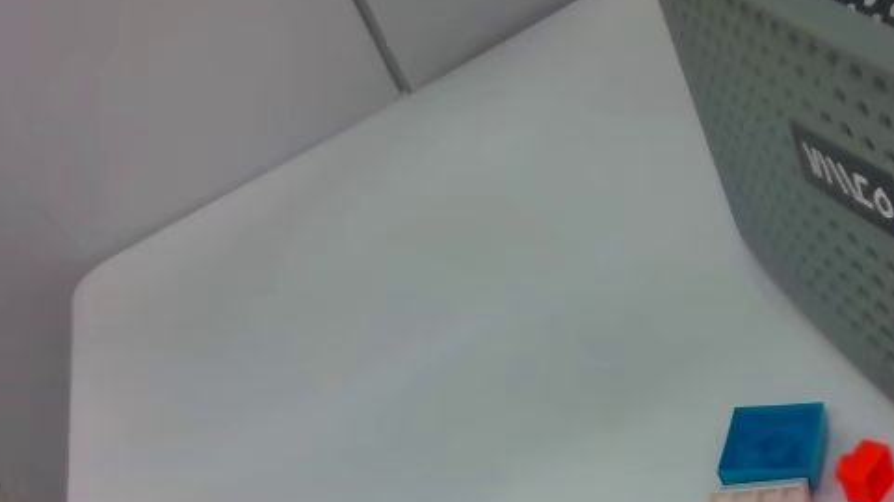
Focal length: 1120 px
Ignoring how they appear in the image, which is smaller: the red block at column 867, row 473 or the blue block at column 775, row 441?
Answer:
red block
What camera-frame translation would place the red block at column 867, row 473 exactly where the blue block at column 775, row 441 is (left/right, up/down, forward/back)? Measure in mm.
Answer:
left: 21, then up: 9, then forward: 31
